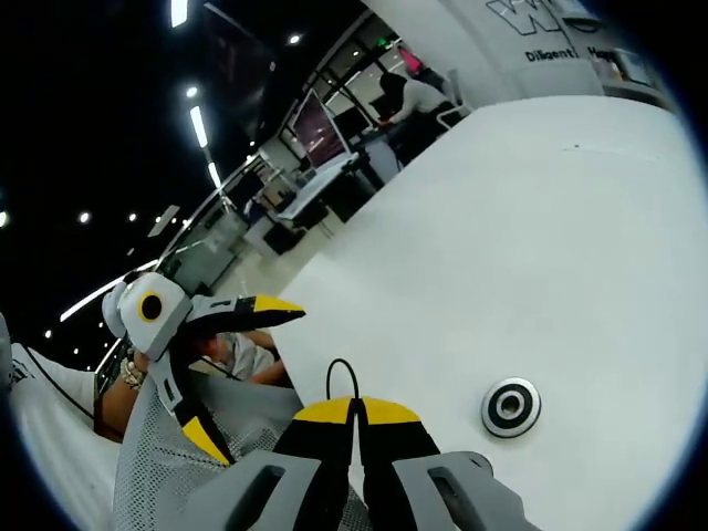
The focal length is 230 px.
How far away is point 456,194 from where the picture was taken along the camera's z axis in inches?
14.05

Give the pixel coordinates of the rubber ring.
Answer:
[333,375]

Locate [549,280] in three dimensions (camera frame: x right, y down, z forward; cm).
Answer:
(17.5, -0.1, 16.0)

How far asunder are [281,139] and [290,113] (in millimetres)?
721

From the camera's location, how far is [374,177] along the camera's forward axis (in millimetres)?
743

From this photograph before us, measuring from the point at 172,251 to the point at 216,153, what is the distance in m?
2.422

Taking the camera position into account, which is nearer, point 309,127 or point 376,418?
point 376,418

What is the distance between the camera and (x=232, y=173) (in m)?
4.494

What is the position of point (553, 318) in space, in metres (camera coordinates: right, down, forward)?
(0.159, 0.030, 0.139)

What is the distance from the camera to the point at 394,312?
0.264 m

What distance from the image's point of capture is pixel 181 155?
8.535ft

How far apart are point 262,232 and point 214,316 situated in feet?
12.099

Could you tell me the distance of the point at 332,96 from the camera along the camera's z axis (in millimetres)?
3249

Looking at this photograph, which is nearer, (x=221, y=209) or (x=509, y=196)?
(x=509, y=196)

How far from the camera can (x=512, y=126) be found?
16.35 inches

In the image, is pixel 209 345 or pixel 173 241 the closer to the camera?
pixel 209 345

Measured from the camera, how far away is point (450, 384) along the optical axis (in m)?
0.165

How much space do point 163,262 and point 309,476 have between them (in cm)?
590.4
